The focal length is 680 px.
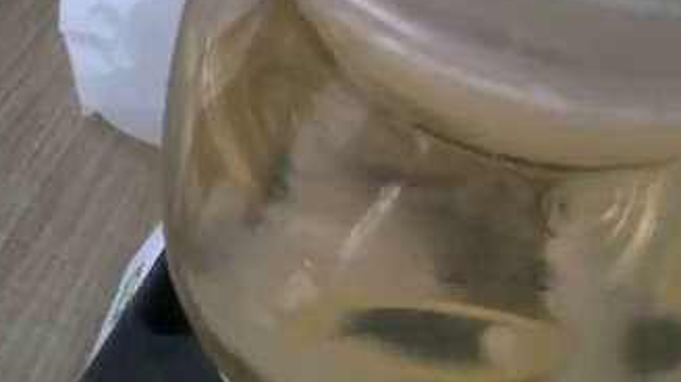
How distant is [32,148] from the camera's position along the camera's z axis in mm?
234

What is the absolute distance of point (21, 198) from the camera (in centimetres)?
22.1

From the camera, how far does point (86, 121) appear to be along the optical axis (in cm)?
25.1

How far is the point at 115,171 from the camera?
0.24 meters

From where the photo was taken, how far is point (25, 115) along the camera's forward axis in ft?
0.79

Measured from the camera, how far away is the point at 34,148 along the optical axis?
0.23 metres

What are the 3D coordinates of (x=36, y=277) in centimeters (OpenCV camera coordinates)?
(-8.9, 2.5, 20.8)

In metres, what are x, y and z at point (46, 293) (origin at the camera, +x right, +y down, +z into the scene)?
(-0.085, 0.030, 0.206)

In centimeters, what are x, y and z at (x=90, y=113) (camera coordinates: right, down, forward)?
(-9.0, -2.9, 25.3)

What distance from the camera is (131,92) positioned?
0.24 m

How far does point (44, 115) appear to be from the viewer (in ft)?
0.80

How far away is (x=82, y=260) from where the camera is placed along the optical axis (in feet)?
0.71
